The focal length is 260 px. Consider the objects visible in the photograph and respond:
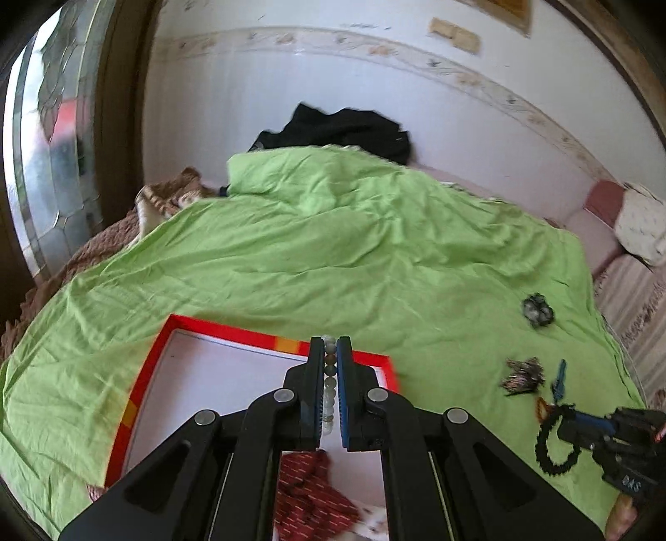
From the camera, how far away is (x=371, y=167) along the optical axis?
548mm

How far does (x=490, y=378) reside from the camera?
321 mm

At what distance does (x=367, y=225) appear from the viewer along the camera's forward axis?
19.99 inches

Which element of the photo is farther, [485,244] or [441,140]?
[441,140]

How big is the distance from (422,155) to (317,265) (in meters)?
0.57

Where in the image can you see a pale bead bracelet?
[330,383]

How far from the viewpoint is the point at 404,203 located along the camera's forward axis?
1.691ft

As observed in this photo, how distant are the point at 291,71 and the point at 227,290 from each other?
2.348ft

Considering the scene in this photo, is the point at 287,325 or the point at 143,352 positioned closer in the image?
the point at 143,352

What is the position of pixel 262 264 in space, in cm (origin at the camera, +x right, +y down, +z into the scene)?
(-11.1, -2.3, 40.5)

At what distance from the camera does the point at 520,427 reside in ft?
0.81

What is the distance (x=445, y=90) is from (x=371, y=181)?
46.1 centimetres

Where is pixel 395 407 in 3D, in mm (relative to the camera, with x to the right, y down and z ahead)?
(19, 37, 66)

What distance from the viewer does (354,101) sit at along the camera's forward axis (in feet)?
2.13

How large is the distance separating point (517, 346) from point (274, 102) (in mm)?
931

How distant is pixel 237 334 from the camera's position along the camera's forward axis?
26.3 cm

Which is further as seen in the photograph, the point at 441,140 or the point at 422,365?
the point at 441,140

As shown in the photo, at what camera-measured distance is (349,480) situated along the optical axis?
0.18 metres
